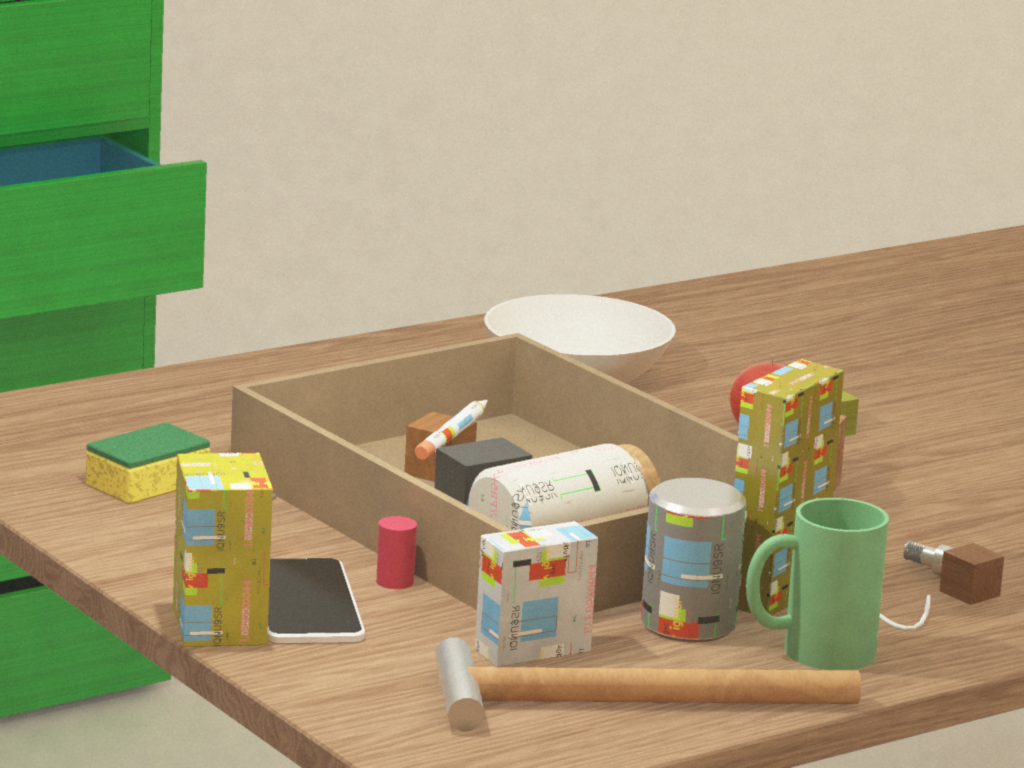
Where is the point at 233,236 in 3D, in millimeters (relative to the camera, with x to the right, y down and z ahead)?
(-443, -235, 6121)

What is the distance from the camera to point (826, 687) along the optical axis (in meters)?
2.836

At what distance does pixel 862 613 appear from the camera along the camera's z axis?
9.524 ft

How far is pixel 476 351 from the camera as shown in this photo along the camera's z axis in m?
3.364

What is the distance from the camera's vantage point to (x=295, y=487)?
3.169m

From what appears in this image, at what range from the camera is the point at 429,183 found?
6.466m

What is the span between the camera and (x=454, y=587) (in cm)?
300.6

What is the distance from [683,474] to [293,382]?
33.8 cm

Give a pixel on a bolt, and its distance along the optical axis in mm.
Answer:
(925, 555), 3106 mm

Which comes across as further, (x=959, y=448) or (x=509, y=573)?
(x=959, y=448)

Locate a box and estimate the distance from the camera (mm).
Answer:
(222, 549), 2865 mm

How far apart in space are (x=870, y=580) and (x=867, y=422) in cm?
56.5

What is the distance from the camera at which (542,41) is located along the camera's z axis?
7.431m

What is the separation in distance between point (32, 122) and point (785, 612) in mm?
1463

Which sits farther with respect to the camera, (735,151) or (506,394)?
(735,151)

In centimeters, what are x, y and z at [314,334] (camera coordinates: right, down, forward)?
(-29.2, -7.3, 568.3)

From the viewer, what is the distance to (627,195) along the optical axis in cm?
646.3

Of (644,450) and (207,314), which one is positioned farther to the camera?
(207,314)

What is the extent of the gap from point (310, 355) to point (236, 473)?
2.180 feet
